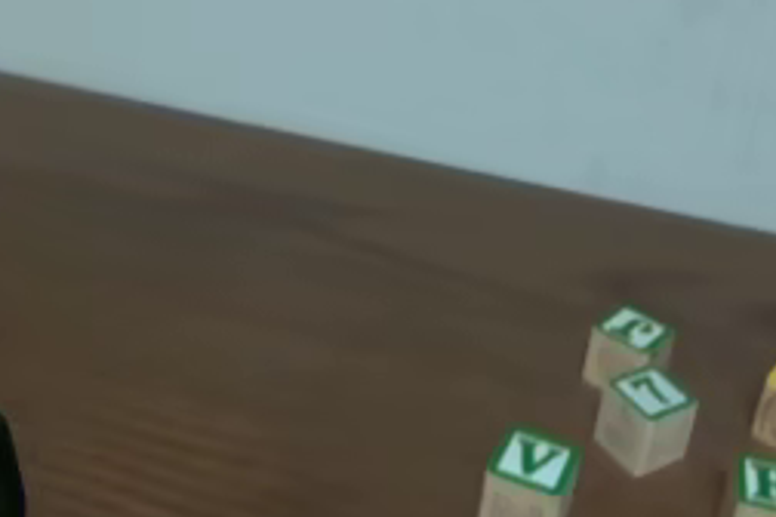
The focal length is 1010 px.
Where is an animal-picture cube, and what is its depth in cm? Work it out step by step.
Location: (648, 410)
Opposite edges: (608, 390), (682, 451)
Size in pixels = √((682 - 608)² + (451 - 390)²) = 96 px
True size ≈ 4.2 cm
Distance = focal length · true size / size in pixels = 1010 · 4.2 / 96 = 44.2 cm
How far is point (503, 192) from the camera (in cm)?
64.8
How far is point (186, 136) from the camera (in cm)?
66.1
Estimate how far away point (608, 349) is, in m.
0.464
